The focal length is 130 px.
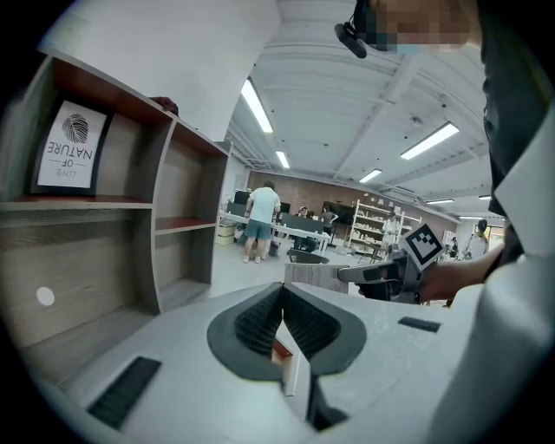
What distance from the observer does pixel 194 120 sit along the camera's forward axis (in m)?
0.369

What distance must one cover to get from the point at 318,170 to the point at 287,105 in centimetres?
290.3

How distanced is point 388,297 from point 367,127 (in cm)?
266.9

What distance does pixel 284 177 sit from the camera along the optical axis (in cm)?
485.4

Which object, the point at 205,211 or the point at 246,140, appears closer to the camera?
the point at 205,211

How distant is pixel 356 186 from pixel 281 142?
3039mm

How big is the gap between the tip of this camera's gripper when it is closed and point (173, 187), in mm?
485

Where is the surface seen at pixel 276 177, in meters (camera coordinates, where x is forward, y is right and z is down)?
(4.936, -0.113, -1.612)

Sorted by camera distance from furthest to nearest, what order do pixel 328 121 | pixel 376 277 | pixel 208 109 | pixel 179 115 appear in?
pixel 328 121, pixel 208 109, pixel 179 115, pixel 376 277

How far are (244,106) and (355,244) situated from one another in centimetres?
506.6

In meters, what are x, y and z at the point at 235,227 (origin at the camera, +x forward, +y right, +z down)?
(3.146, -1.081, 0.218)

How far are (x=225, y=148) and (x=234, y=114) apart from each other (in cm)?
266.3

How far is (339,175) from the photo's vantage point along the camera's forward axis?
4.188 m

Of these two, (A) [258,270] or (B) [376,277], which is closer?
(B) [376,277]

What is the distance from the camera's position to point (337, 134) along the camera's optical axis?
2342 millimetres

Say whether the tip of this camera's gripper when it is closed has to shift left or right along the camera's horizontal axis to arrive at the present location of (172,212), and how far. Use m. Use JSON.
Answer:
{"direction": "left", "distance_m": 0.391}

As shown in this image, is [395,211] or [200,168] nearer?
[200,168]

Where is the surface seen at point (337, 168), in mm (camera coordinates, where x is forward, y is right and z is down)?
(4047, 1976, -1696)

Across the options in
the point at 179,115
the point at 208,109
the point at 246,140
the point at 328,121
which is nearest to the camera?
the point at 179,115

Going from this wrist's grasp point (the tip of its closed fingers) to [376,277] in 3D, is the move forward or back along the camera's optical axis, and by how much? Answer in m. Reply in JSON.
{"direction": "forward", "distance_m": 0.069}

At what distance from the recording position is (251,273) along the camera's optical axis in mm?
1919

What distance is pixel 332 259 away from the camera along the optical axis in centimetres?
337.7

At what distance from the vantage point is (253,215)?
7.268ft

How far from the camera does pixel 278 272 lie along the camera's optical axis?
2139 millimetres

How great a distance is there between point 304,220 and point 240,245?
1655 mm

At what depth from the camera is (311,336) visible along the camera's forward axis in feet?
0.224

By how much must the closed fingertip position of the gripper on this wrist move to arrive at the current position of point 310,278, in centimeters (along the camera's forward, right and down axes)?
(13.1, 5.3, 6.5)
